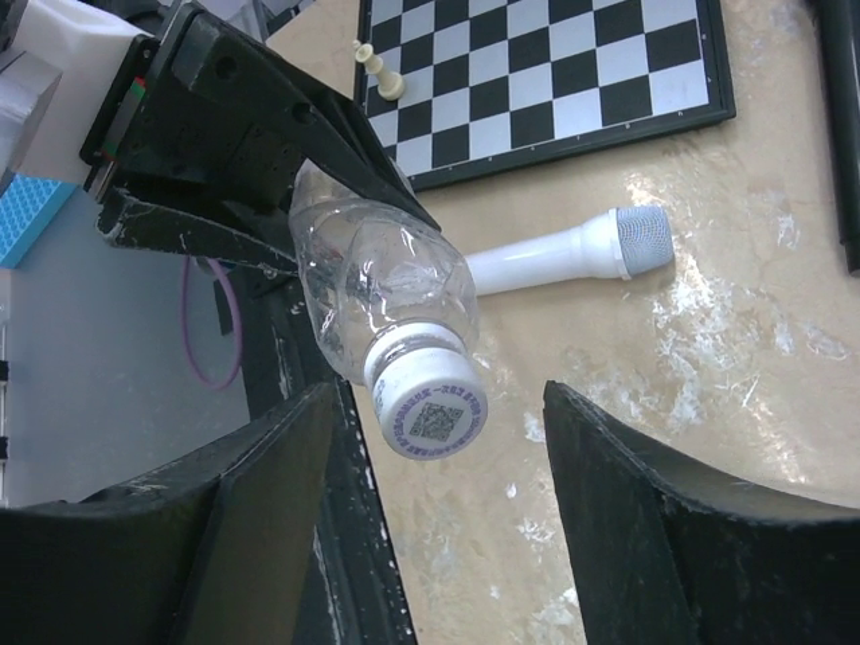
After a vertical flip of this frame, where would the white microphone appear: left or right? Right
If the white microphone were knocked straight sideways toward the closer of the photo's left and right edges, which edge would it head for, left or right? Right
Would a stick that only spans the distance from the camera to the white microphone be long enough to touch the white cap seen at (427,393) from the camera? Yes
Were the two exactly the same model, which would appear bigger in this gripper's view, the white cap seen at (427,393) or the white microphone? The white cap
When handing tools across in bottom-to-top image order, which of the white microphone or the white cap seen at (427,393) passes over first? The white cap
